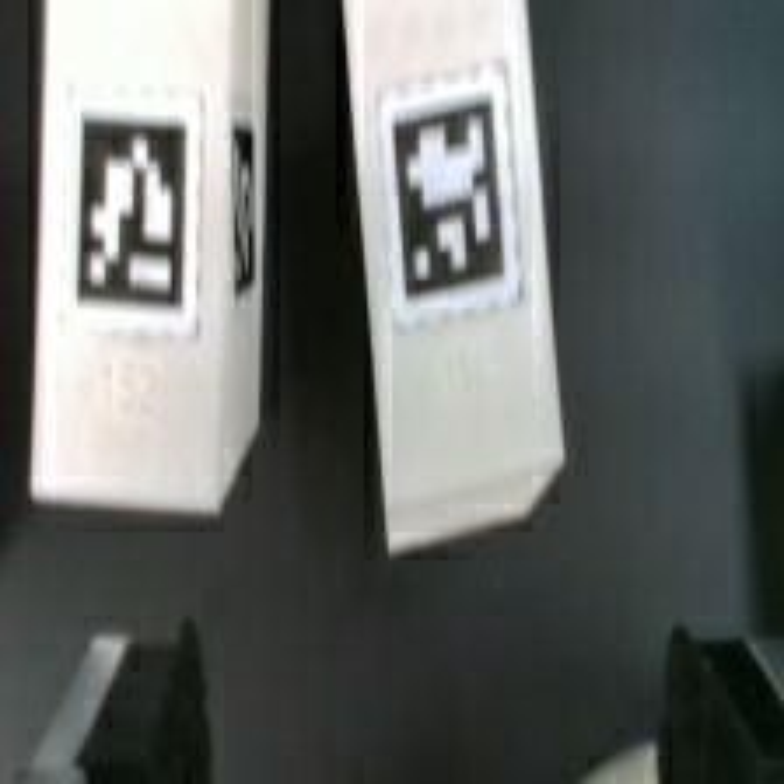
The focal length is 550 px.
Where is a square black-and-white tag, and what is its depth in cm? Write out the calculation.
Pixel: (446, 152)
Edges: (385, 200), (514, 191)
Span in the image = sqrt((514 - 385)^2 + (200 - 191)^2) = 129 px
Actual span ≈ 2.5 cm
Depth = focal length * actual span / span in the image = 550 * 2.5 / 129 = 10.7 cm
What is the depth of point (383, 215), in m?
0.11
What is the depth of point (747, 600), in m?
0.14
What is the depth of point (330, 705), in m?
0.14
